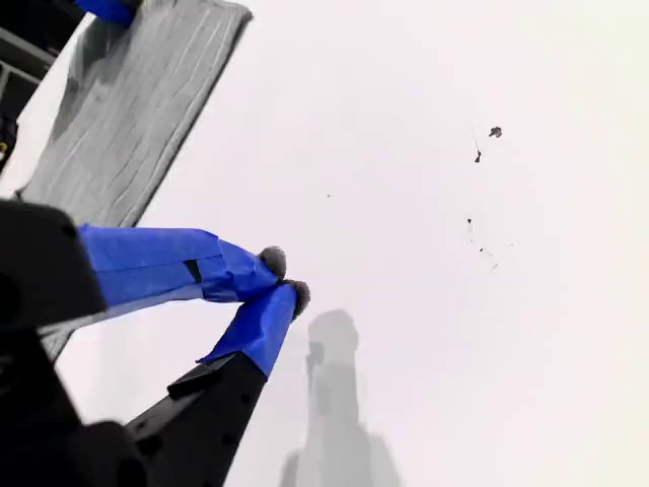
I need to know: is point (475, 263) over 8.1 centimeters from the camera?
Yes.

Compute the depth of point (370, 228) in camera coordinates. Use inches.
About 6.4 inches.

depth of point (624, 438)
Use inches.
Looks like 3.9 inches.

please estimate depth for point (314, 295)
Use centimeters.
The depth is 17.0 centimeters.

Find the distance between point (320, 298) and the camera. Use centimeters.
Roughly 16.7 centimeters.

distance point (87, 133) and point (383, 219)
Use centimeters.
It's about 34.4 centimeters.

